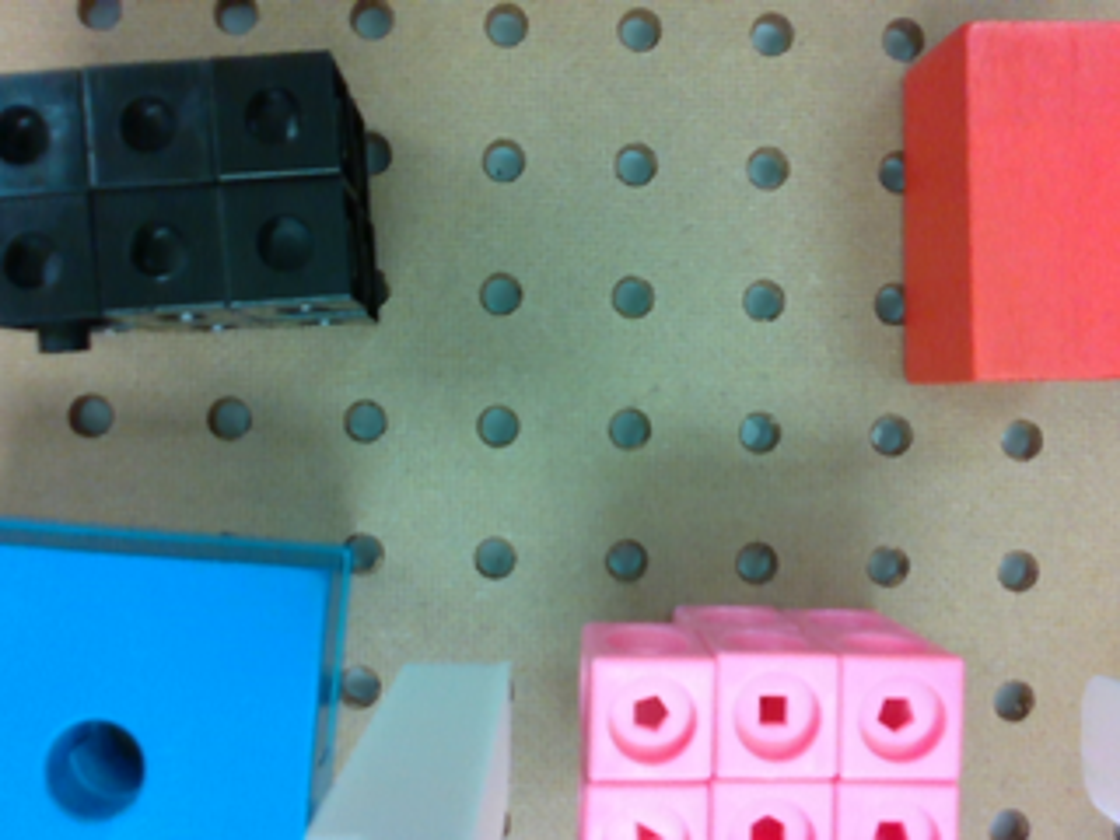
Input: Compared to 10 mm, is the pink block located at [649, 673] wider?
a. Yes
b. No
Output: a. Yes
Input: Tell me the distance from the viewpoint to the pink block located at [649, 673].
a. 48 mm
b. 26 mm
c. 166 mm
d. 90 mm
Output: c. 166 mm
